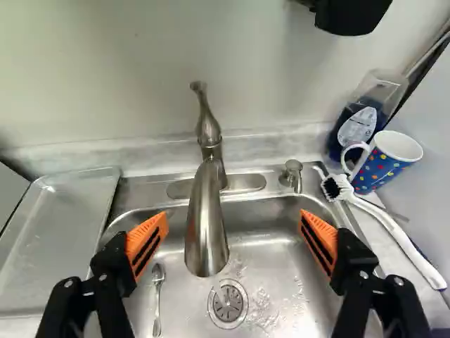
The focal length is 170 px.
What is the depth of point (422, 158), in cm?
32.6
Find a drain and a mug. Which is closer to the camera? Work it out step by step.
Drain: pixel (228, 315), depth ≈ 45.3 cm
Mug: pixel (392, 151), depth ≈ 32.8 cm
Comparison: 32.8 < 45.3
Closer to the camera: mug
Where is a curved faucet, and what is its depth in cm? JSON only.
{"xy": [207, 253], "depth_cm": 17.3}
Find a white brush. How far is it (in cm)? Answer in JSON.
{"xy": [336, 186], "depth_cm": 38.7}
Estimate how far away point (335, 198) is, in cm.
39.3
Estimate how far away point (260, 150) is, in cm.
47.0
